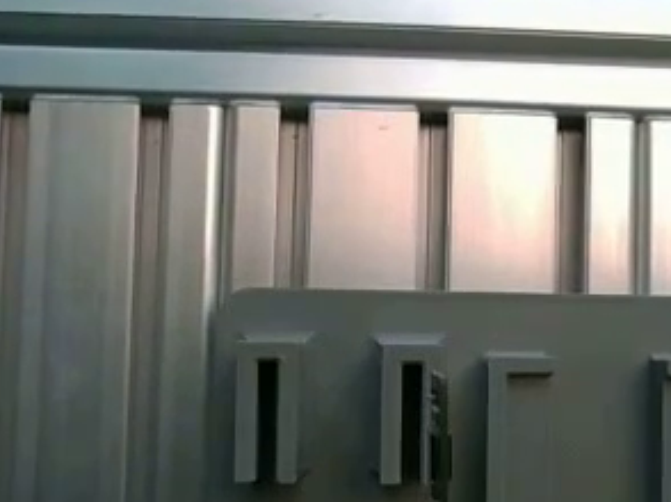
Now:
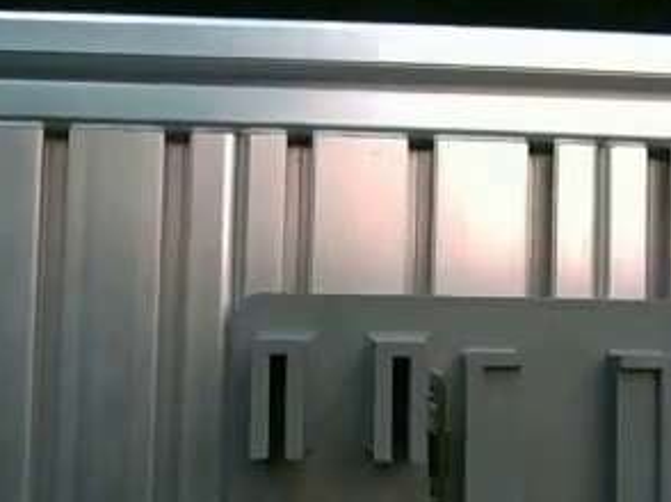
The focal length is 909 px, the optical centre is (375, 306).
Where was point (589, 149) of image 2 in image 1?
[626, 124]
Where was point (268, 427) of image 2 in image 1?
[256, 445]
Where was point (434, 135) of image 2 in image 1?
[449, 108]
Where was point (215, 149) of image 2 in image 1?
[198, 123]
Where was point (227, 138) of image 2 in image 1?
[211, 110]
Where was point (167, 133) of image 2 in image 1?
[143, 105]
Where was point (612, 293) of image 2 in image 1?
[653, 288]
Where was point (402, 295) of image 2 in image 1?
[413, 291]
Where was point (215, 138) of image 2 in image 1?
[198, 110]
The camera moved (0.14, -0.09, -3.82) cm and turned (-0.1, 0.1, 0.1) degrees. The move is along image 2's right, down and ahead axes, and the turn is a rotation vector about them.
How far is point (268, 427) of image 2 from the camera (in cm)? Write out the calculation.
Match in image 1: (256, 445)
Lens distortion: small
Corrected for the turn = (256, 445) rotated by (0.1, -0.1, -0.1) degrees = (255, 444)
Shift in y = 444 - 427 = 17 px
Pixels from centre = 444 - 306 = 138 px
Depth = (focal length · move down - pixels from centre · move ahead) / shift = (909 · (-0.09) - 138 · (-3.82)) / 17 = (-81.81 - (-527.16)) / 17 = 445.35 / 17 = 26.2 cm
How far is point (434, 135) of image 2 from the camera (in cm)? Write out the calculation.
Match in image 1: (449, 108)
Lens distortion: small
Corrected for the turn = (449, 108) rotated by (0.1, -0.1, -0.1) degrees = (447, 106)
Shift in y = 106 - 135 = -29 px
Pixels from centre = 106 - 306 = -200 px
Depth = (focal length · move down - pixels from centre · move ahead) / shift = (909 · (-0.09) - (-200) · (-3.82)) / (-29) = (-81.81 - 764) / (-29) = -845.81 / (-29) = 29.2 cm
